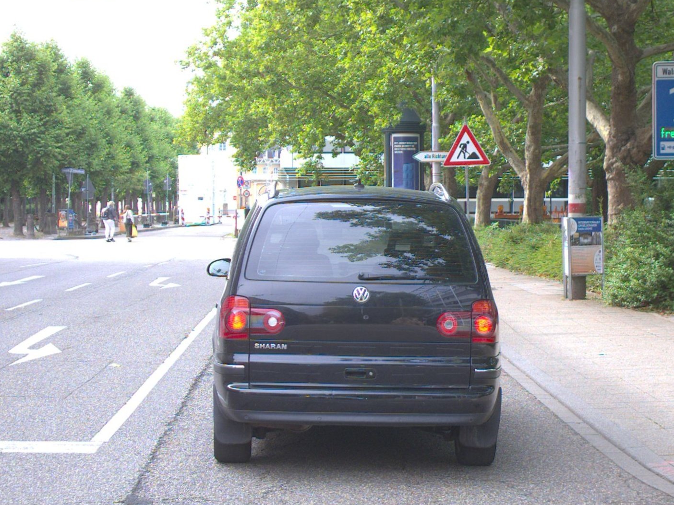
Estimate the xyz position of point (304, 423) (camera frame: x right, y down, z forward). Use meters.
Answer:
(-0.18, 0.94, 9.07)

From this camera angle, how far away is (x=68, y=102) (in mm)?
78962

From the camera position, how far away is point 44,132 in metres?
76.7

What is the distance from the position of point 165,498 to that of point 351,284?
1.59m

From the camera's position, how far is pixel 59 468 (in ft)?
33.4

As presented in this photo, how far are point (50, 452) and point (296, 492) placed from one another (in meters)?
1.99

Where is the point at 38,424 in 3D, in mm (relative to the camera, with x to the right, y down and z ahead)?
(-2200, 1257, 12132)

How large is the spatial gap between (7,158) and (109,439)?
68.5 meters

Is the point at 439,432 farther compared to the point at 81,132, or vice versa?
the point at 81,132

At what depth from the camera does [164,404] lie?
43.8 feet

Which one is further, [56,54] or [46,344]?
[56,54]

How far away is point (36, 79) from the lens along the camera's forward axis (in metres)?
77.7

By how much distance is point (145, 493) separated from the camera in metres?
9.33

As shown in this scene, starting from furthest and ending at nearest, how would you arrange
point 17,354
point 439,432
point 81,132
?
point 81,132, point 17,354, point 439,432

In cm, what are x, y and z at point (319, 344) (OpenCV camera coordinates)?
(-9, 51, 915)

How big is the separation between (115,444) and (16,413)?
1.81 meters

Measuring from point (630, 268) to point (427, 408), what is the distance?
689 inches

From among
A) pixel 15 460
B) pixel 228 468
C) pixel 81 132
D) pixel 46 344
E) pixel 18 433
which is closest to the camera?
pixel 228 468

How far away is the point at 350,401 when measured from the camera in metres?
9.04

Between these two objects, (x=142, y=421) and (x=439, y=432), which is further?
(x=142, y=421)

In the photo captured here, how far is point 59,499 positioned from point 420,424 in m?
2.05

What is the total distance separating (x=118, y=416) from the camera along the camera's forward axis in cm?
1259

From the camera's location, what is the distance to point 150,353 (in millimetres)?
17450
